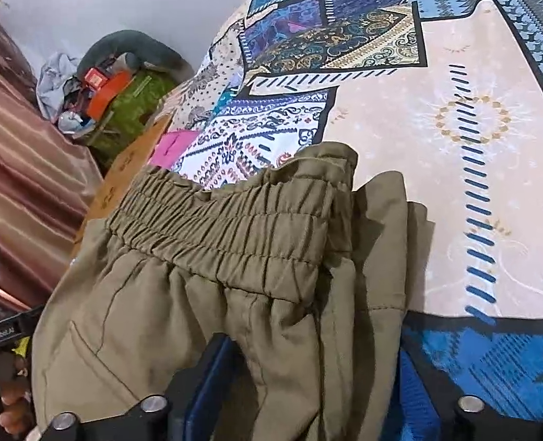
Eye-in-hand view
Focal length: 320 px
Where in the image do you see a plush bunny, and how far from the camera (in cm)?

Not found

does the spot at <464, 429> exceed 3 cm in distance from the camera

Yep

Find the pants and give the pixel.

<194, 324>

